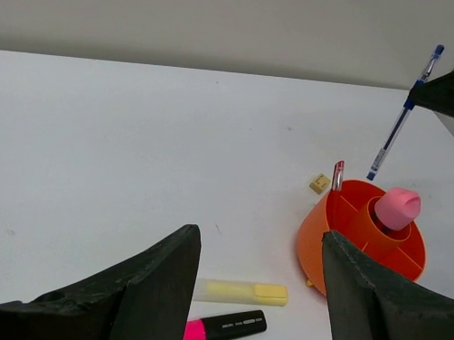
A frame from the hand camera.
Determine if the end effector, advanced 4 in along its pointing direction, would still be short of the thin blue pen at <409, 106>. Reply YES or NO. YES
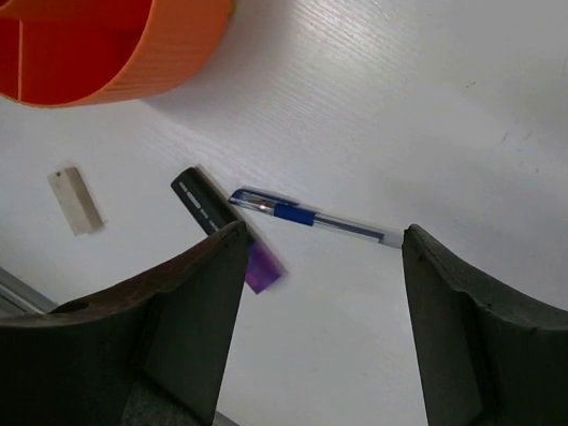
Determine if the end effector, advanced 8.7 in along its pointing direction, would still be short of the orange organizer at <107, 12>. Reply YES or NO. NO
